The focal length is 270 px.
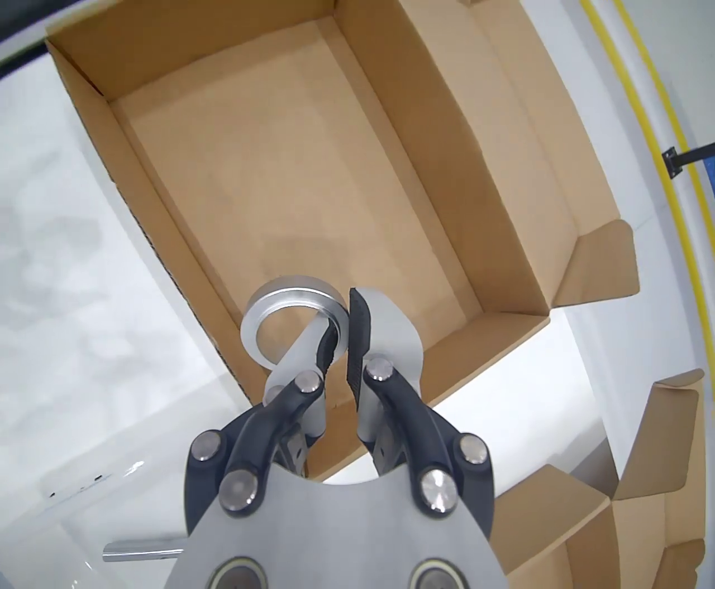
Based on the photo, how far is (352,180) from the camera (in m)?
0.249

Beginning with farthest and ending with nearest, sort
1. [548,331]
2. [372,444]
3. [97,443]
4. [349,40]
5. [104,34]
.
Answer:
[548,331], [349,40], [97,443], [104,34], [372,444]

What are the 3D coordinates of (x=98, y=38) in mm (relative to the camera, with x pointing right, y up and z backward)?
(-158, 164, -143)

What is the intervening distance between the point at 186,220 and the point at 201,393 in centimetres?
14.2

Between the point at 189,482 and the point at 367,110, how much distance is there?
29.2cm

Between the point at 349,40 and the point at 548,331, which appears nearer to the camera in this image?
the point at 349,40

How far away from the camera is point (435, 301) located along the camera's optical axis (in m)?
0.269

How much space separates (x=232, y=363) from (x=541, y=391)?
0.316 meters

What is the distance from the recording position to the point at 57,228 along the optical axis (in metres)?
0.197

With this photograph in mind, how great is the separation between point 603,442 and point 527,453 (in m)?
0.125

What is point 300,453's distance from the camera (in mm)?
85

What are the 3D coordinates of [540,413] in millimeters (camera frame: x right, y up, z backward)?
(210, -128, -293)

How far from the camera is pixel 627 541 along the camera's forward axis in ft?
0.757

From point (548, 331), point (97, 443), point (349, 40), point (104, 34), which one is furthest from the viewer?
point (548, 331)

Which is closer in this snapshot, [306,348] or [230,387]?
[306,348]

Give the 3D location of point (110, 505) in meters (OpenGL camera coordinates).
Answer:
(-0.194, -0.166, -0.203)

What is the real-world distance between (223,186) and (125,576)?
337 mm

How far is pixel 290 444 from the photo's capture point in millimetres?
79

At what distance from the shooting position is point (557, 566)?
28.9 centimetres

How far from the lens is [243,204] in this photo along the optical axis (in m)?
0.229

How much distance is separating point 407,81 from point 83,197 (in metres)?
0.276

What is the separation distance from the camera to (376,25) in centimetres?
20.0

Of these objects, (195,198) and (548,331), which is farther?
(548,331)
